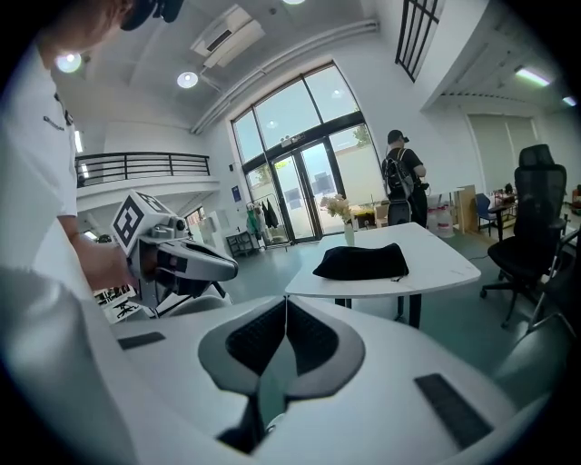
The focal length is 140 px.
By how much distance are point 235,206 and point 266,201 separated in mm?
1125

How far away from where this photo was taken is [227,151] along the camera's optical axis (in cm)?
374.6

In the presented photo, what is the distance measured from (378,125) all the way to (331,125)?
1038mm

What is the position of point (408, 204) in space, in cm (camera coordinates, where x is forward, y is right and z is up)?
(112.9, 122.5, 22.9)

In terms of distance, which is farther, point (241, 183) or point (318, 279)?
point (241, 183)

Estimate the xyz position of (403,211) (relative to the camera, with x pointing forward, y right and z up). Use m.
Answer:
(1.191, 1.216, 0.169)

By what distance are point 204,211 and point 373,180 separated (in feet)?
18.38

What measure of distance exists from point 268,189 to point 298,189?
894mm

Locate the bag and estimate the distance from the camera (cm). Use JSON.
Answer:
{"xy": [360, 262], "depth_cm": 49.5}

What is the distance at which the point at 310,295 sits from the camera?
454 mm

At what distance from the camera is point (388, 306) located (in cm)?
97.6

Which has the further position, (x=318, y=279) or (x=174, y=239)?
(x=318, y=279)

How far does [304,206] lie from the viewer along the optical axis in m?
3.51

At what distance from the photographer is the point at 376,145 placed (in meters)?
2.29

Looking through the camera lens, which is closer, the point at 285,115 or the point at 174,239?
the point at 174,239

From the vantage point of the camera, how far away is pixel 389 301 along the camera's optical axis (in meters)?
1.03

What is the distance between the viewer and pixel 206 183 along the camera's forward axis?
3.90 metres

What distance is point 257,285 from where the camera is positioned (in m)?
2.19
